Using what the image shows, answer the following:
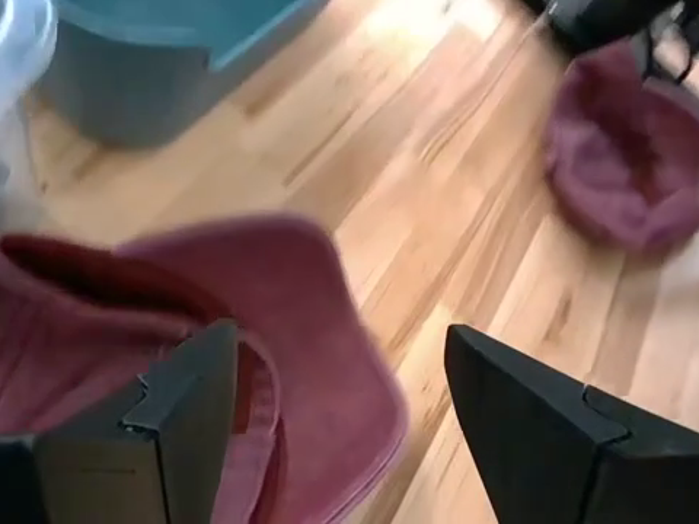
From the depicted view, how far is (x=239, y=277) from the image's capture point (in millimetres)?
253

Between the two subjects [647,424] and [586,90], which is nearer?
[647,424]

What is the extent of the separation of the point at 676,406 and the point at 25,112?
53.4cm

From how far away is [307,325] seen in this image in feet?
0.935

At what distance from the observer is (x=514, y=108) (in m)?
0.450

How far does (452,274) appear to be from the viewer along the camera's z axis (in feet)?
1.174

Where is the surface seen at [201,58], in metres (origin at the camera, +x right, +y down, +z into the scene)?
(-0.066, -0.091, 0.206)

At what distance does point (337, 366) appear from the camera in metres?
0.283

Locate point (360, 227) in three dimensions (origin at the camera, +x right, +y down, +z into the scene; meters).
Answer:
(0.007, -0.024, 0.336)

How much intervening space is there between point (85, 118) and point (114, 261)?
0.330 feet

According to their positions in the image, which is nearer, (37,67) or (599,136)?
(37,67)

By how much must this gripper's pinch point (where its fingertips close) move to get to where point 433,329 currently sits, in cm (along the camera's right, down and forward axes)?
(5.6, 2.7, 22.6)

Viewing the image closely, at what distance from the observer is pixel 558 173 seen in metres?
0.421

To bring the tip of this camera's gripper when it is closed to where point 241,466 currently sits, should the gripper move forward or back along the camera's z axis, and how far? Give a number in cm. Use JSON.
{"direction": "forward", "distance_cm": 11.2}

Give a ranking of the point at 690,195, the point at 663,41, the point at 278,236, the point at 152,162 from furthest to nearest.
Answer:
the point at 663,41
the point at 690,195
the point at 152,162
the point at 278,236

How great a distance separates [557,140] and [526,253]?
0.116 metres

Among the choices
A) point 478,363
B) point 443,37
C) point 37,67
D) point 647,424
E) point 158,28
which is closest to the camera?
point 647,424

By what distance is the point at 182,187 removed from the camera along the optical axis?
289 millimetres

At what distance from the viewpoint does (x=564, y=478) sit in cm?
6.8

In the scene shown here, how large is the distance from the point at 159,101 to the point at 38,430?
0.553 feet

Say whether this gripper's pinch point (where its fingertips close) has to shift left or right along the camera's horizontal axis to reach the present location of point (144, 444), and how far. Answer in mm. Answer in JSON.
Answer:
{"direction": "left", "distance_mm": 27}

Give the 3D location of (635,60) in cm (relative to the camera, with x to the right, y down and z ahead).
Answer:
(26.0, -18.4, 44.8)

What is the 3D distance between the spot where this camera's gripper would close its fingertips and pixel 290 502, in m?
0.147

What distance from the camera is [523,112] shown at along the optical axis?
0.453m

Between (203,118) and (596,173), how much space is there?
356 mm

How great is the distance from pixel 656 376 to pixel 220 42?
0.444 metres
